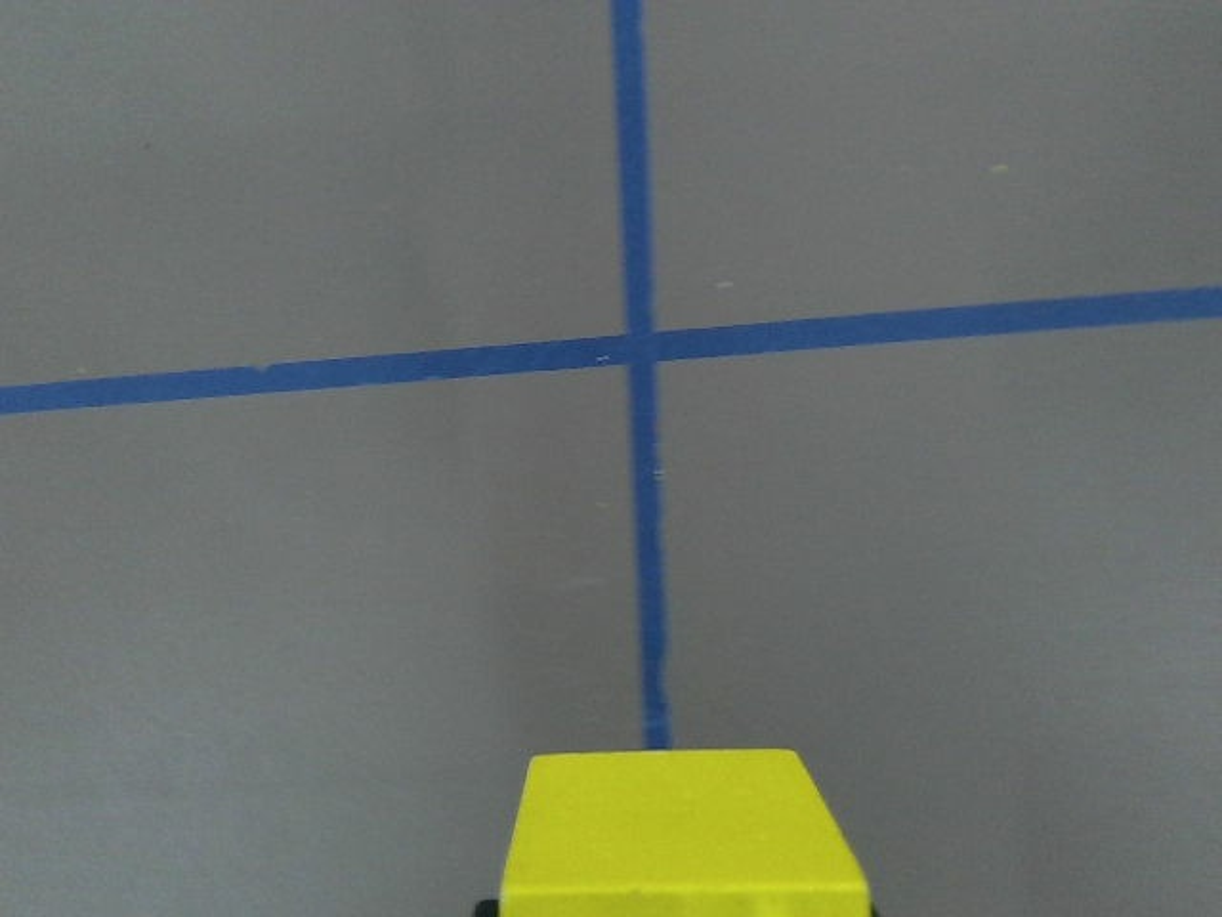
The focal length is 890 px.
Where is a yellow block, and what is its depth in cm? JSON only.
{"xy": [722, 854], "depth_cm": 13.5}
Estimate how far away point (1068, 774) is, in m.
0.317
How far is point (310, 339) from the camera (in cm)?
30.9
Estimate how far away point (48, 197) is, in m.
0.307
